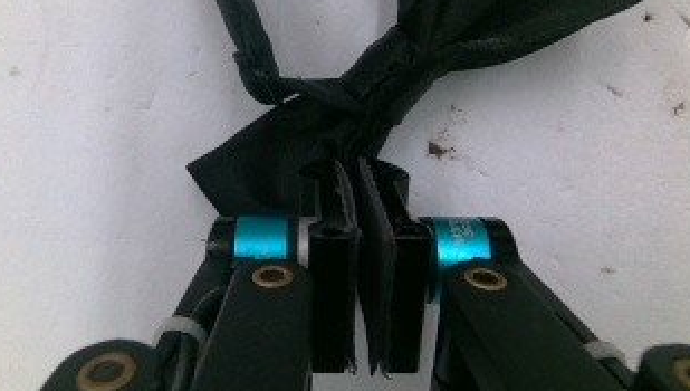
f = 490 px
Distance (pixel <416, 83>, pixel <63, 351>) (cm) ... 11.3
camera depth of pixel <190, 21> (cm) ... 11.7
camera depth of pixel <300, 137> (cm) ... 9.6
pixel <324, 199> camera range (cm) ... 8.4
